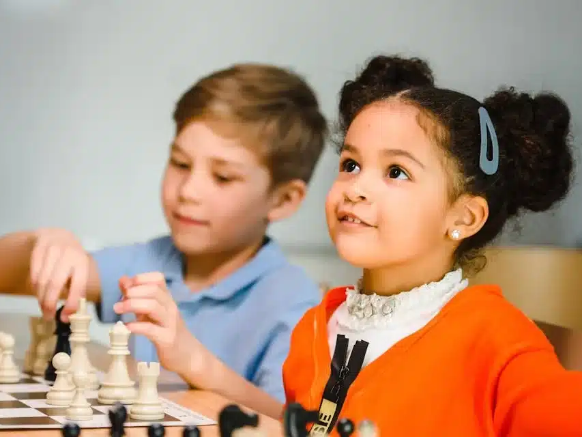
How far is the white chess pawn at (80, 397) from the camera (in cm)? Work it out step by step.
Endpoints: (79, 371), (79, 421)
Physical size ~ 4.2 cm
Apparent size = 421 - 371 = 50 px
Focal length ~ 1990 px
Distance = focal length * physical size / apparent size = 1990 * 4.2 / 50 = 167.2 cm
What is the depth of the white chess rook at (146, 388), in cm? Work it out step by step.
Endpoints: (146, 362), (146, 420)
Physical size ~ 5.0 cm
Apparent size = 420 - 362 = 58 px
Distance = focal length * physical size / apparent size = 1990 * 5.0 / 58 = 171.6 cm
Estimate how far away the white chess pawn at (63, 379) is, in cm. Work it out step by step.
Endpoints: (67, 353), (58, 406)
Physical size ~ 4.7 cm
Apparent size = sqrt((67 - 58)**2 + (406 - 353)**2) = 54 px
Distance = focal length * physical size / apparent size = 1990 * 4.7 / 54 = 173.2 cm
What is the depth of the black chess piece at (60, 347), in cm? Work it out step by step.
Endpoints: (63, 306), (49, 381)
Physical size ~ 7.4 cm
Apparent size = sqrt((63 - 49)**2 + (381 - 306)**2) = 76 px
Distance = focal length * physical size / apparent size = 1990 * 7.4 / 76 = 193.8 cm
